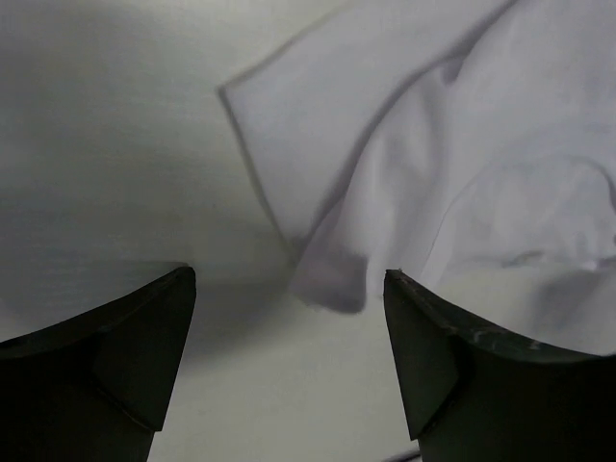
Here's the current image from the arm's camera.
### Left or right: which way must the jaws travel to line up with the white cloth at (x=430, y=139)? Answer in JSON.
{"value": "right"}

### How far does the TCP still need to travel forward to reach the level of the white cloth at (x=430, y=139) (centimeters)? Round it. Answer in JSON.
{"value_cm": 6}

